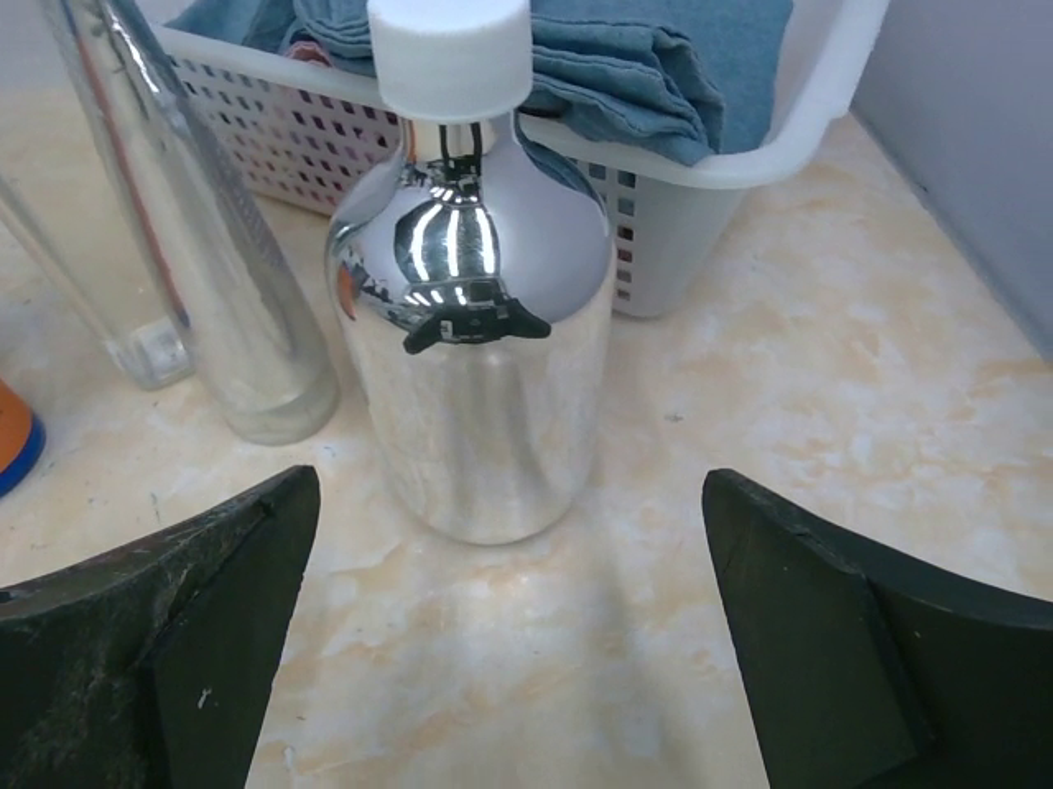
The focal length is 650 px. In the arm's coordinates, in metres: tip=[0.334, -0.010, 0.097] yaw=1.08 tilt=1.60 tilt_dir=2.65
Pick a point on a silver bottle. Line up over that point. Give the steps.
Silver bottle: pixel (476, 346)
Going straight down, the gripper lands at: (518, 629)
Offset right in the image ≈ -0.007 m
Offset up in the image ≈ 0.024 m
Image right, in the arm's axes = (cos(yaw), sin(yaw)) = (cos(1.08), sin(1.08)) = (0.471, 0.882)
Image up, in the arm's axes = (-sin(yaw), cos(yaw)) = (-0.882, 0.471)
Move = offset right × image right + offset up × image up = -0.007 × (0.471, 0.882) + 0.024 × (-0.882, 0.471) = (-0.024, 0.005) m
New position = tip + move = (0.334, -0.010) + (-0.024, 0.005) = (0.310, -0.005) m
Distance to move = √((-0.024)² + 0.005²) = 0.025 m
Lined up before the move (within 0.02 m)? 0.025 ≥ 0.02, so no
